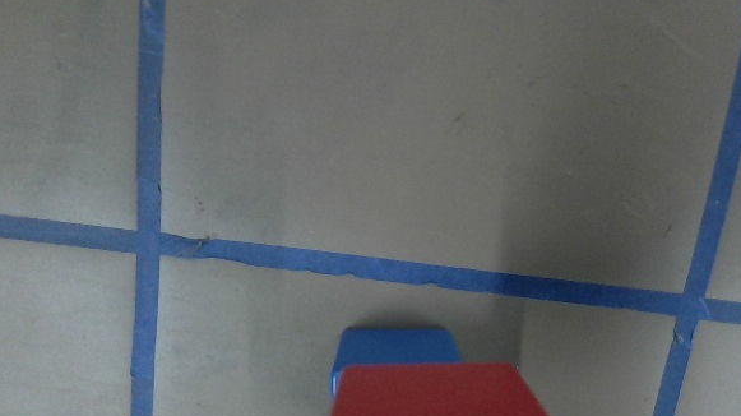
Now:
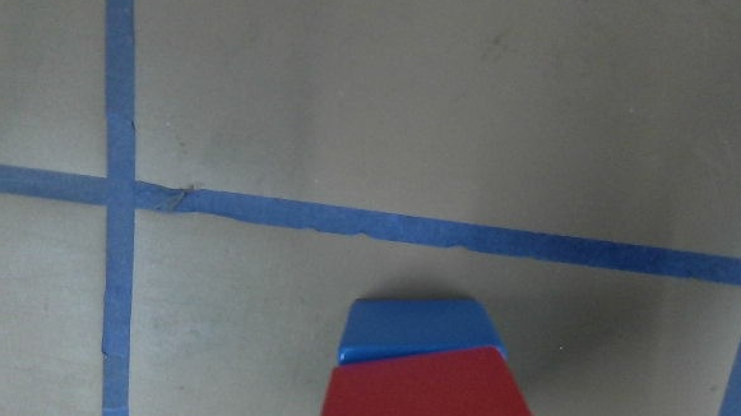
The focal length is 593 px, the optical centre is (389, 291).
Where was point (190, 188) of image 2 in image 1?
[207, 238]
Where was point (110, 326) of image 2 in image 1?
[138, 352]
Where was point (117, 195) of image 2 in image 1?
[146, 245]
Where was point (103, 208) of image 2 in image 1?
[134, 255]
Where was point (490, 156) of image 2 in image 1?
[454, 210]
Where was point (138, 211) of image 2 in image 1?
[163, 257]
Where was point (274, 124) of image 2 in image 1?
[277, 186]
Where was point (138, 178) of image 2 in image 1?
[163, 230]
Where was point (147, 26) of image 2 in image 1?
[171, 108]
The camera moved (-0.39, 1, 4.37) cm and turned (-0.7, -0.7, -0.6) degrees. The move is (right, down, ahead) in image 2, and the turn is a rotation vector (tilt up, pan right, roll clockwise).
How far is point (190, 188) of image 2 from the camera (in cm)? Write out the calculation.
Same point in image 1: (207, 238)
Lens distortion: small
Without the rotation = (207, 238) rotated by (0.7, 0.7, 0.6) degrees = (215, 229)
Parallax in y = 229 - 188 = 41 px
Pixels from centre = 229 - 291 = -62 px
Depth = (focal length * move down - pixels from centre * move ahead) / parallax = (593 * 1 - (-62) * 4.37) / 41 = (593 - (-270.94)) / 41 = 863.94 / 41 = 21.1 cm
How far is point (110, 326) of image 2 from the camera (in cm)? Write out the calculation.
Same point in image 1: (138, 352)
Lens distortion: small
Without the rotation = (138, 352) rotated by (0.7, 0.7, 0.6) degrees = (146, 342)
Parallax in x = 146 - 110 = 36 px
Pixels from centre = 146 - 389 = -243 px
Depth = (focal length * move right - pixels from centre * move ahead) / parallax = (593 * (-0.39) - (-243) * 4.37) / 36 = (-231.27 - (-1061.91)) / 36 = 830.64 / 36 = 23.1 cm
